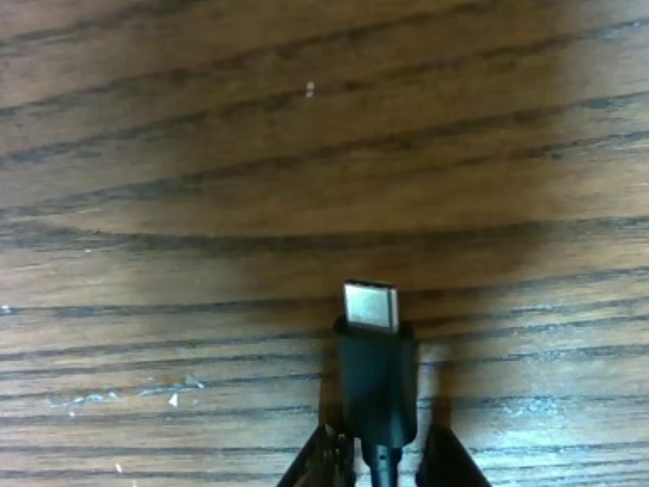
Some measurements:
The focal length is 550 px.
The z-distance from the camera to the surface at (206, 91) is 8 cm.
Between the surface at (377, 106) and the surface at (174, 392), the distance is 6 cm.
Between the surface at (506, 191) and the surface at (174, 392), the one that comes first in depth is the surface at (506, 191).
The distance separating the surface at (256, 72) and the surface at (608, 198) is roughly 5 cm.
